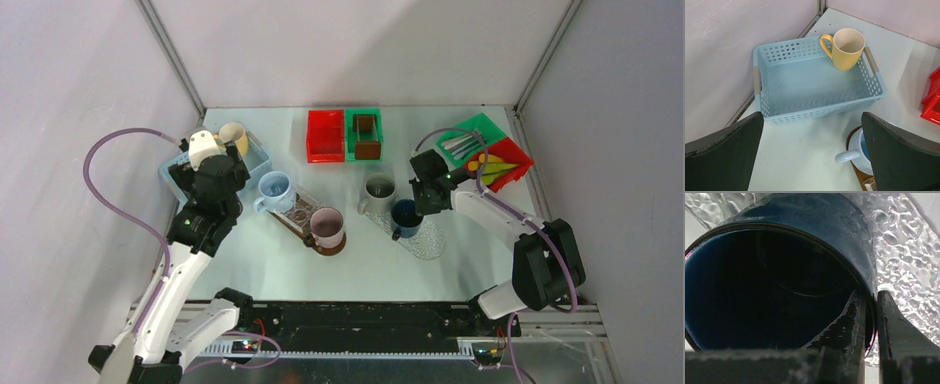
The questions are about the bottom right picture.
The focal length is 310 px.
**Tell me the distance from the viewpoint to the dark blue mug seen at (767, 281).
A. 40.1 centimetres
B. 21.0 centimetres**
B. 21.0 centimetres

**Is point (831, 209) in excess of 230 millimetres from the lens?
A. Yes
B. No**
B. No

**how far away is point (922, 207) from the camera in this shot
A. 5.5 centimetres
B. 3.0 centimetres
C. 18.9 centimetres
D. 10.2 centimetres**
C. 18.9 centimetres

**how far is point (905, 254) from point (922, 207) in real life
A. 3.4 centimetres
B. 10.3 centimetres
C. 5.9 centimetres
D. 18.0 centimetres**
A. 3.4 centimetres

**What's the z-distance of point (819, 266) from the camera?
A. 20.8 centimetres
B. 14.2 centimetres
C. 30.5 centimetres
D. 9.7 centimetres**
A. 20.8 centimetres

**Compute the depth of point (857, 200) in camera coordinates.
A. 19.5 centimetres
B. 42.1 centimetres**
A. 19.5 centimetres

